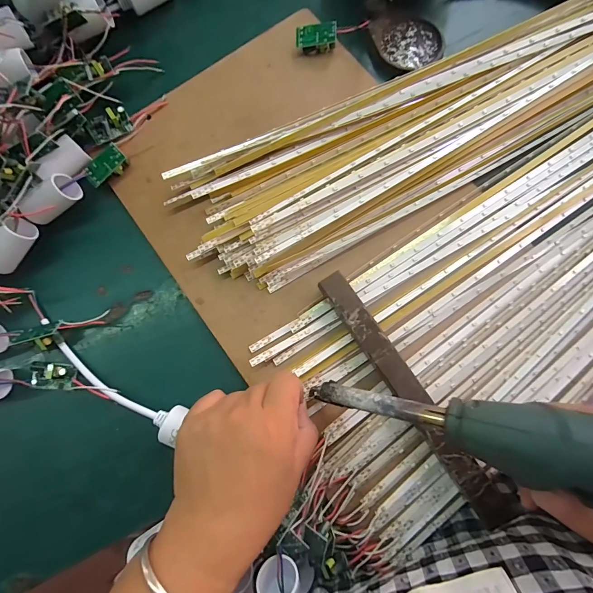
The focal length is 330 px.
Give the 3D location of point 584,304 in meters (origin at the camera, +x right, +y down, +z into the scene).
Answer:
(0.235, 0.007, 0.273)

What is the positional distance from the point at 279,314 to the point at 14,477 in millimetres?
249

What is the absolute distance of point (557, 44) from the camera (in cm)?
29.7

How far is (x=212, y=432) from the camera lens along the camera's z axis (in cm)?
20.7

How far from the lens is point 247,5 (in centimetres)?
34.4

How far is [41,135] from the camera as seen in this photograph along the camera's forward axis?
0.269m

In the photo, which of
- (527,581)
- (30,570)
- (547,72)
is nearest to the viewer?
(527,581)

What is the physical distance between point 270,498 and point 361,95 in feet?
1.077

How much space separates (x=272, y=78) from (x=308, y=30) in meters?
0.056

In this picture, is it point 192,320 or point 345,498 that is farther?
point 192,320

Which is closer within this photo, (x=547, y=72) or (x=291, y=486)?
(x=291, y=486)

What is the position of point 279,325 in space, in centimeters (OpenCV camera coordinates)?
(-1.5, 2.4, 28.0)

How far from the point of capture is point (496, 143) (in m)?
0.303

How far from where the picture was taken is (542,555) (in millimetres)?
182

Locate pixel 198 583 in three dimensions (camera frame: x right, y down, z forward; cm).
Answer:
(-5.2, 15.3, 17.9)

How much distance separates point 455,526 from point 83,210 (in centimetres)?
40.3

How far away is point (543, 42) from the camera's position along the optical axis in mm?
298

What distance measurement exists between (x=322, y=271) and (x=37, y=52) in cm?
32.2

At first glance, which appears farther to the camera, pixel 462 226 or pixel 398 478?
pixel 462 226

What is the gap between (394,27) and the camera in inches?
13.08

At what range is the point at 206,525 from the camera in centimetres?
19.0

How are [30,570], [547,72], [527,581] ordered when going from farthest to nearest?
[547,72] → [30,570] → [527,581]

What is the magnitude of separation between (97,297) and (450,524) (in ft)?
1.134
